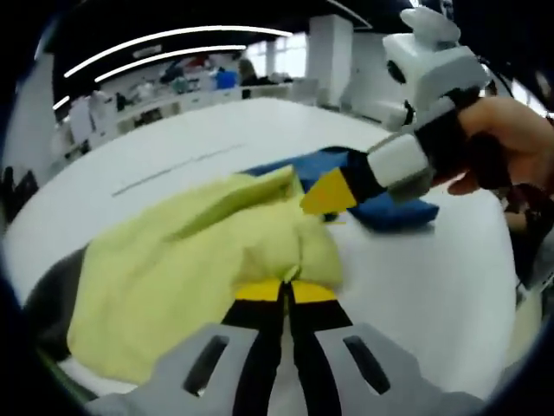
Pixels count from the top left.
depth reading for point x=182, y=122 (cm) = 55
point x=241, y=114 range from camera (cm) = 57
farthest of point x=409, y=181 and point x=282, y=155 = point x=282, y=155
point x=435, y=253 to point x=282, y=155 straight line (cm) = 27
